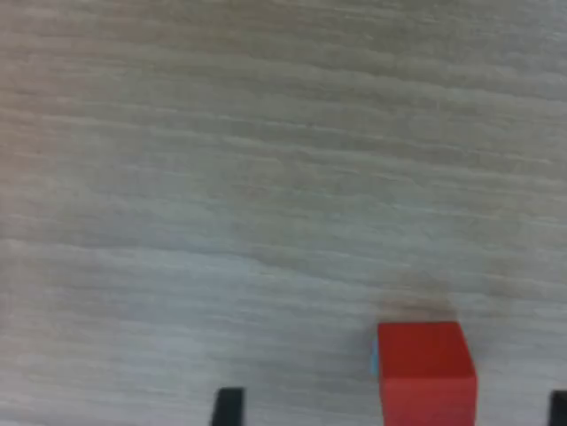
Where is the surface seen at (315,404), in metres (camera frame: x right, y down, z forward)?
(0.012, 0.066, 0.189)

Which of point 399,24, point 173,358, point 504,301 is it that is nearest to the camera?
point 399,24

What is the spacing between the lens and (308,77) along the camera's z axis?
141 millimetres

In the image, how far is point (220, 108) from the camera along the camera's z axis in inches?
5.75

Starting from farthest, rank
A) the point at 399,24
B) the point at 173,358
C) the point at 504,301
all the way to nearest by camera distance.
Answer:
the point at 173,358
the point at 504,301
the point at 399,24

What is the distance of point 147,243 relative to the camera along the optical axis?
166 millimetres

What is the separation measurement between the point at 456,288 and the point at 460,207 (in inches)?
1.07

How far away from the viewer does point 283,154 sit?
0.493 feet

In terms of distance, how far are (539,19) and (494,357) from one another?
0.335ft

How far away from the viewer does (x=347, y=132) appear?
0.146 meters

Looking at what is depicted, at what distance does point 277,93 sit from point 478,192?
0.062m

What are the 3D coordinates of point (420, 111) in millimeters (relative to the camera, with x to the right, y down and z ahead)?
(36, -27, 142)

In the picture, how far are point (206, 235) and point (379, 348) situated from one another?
0.062m

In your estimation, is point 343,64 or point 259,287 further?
point 259,287

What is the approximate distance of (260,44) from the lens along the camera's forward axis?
138mm

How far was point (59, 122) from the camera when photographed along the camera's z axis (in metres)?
0.152

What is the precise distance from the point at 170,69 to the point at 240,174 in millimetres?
34

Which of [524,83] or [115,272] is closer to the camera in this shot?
[524,83]

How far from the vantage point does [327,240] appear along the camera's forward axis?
16.1cm

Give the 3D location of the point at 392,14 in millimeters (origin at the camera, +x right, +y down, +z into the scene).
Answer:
(27, -49, 133)

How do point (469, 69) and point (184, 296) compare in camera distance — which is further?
point (184, 296)

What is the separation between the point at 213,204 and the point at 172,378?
2.74 inches

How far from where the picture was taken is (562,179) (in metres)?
0.147
